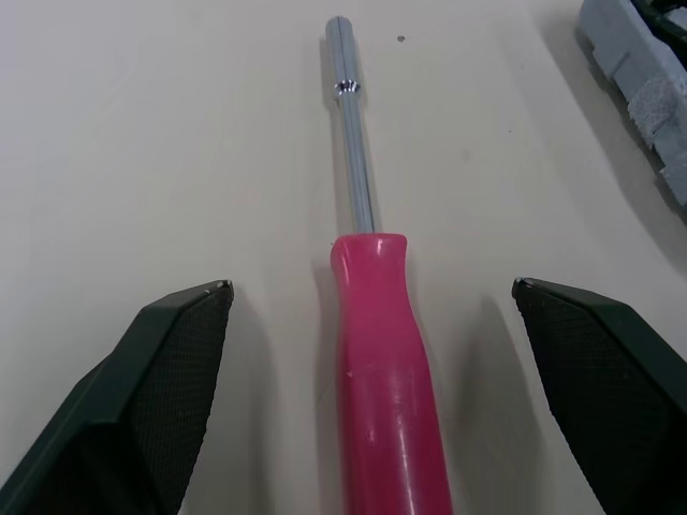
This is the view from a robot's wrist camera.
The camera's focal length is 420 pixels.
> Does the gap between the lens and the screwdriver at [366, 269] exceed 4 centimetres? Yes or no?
yes
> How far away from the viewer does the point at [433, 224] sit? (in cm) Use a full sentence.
Measured from the camera, the point at [433, 224] is 11.9 centimetres away.
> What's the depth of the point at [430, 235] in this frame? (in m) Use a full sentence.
In camera coordinates, the point at [430, 235] has a depth of 0.117 metres.
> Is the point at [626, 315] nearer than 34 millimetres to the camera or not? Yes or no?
no
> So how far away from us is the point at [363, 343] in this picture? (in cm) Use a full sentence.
The z-distance from the camera to the point at [363, 343] is 8.9 centimetres.
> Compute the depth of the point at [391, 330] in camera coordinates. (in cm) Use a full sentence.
Along the camera's viewing axis, the point at [391, 330] is 9.0 centimetres out.
